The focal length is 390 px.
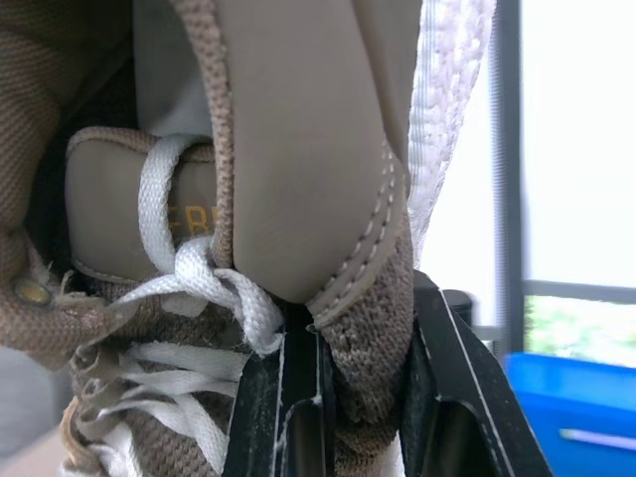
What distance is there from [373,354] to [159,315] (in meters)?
0.048

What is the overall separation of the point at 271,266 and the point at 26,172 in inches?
2.01

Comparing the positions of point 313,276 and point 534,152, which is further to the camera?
point 534,152

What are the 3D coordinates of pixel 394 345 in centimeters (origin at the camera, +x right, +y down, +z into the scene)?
(1.3, 1.8, 6.5)

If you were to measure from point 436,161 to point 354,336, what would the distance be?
0.062m

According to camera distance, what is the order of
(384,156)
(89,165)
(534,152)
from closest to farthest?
(384,156) → (89,165) → (534,152)

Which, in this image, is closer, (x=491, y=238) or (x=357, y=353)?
(x=357, y=353)

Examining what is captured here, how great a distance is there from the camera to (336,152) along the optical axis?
0.188 ft

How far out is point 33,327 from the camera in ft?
0.218

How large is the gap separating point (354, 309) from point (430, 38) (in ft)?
0.242

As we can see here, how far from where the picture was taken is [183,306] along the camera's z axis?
3.17 inches

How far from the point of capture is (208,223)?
81mm

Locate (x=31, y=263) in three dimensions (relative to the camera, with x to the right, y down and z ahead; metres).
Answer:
(-0.055, 0.004, 0.074)

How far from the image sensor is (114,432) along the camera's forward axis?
0.308ft

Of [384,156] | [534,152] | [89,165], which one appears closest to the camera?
[384,156]

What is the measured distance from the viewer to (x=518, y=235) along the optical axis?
76.5 centimetres

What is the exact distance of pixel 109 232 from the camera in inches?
3.40

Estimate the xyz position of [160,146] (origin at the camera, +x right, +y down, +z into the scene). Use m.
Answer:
(-0.032, -0.019, 0.079)

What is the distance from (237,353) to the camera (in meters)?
0.084

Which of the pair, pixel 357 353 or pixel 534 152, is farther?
pixel 534 152

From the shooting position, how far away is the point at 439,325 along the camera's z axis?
6.7cm

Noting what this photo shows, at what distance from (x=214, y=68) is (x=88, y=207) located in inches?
2.02
